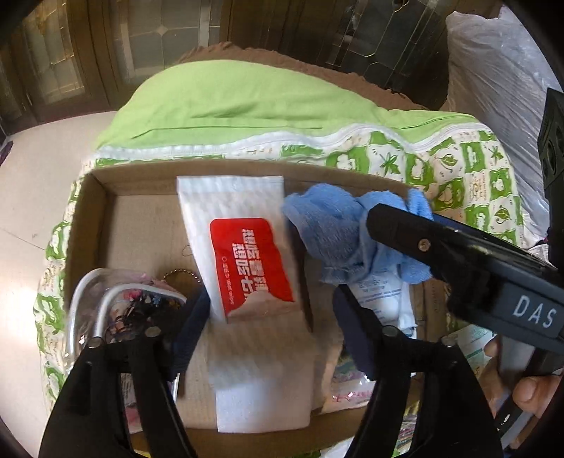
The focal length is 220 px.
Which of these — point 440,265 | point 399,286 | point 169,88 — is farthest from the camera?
point 169,88

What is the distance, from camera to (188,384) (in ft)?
0.387

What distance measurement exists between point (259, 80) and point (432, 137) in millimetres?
222

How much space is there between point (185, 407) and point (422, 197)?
23.9 centimetres

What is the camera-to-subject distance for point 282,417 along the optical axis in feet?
0.357

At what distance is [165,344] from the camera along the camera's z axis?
0.064 meters

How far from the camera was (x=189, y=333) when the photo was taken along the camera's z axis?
7.9 cm

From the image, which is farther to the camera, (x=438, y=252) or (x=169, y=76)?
(x=169, y=76)

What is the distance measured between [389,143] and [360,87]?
10.24 inches

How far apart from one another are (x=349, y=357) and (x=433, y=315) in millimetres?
119

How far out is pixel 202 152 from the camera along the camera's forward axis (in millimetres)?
188

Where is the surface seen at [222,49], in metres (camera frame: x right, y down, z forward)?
(-0.103, -0.381, 0.326)

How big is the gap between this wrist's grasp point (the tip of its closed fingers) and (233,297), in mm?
29

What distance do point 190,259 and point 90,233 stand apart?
0.083 metres

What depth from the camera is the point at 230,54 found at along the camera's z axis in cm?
31.9

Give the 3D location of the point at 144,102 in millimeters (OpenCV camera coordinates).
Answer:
(-158, -160, 200)

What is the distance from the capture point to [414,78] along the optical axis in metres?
0.583

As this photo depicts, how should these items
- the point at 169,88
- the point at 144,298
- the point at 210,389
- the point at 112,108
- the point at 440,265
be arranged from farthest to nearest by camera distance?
the point at 112,108
the point at 169,88
the point at 210,389
the point at 144,298
the point at 440,265

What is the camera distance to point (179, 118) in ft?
0.626

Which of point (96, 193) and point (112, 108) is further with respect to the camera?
point (112, 108)

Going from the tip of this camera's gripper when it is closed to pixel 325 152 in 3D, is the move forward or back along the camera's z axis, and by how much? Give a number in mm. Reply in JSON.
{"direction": "forward", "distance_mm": 65}

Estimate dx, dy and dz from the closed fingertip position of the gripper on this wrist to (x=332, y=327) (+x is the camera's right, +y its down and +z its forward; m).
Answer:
(0.044, 0.035, 0.011)

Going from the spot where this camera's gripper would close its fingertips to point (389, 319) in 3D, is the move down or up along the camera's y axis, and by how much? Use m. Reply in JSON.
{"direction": "down", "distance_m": 0.039}

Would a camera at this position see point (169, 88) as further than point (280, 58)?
No

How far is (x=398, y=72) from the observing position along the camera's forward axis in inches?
23.25

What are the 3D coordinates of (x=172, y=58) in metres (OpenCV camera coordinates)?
(-0.416, -0.722, 0.615)

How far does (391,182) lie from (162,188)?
194 mm
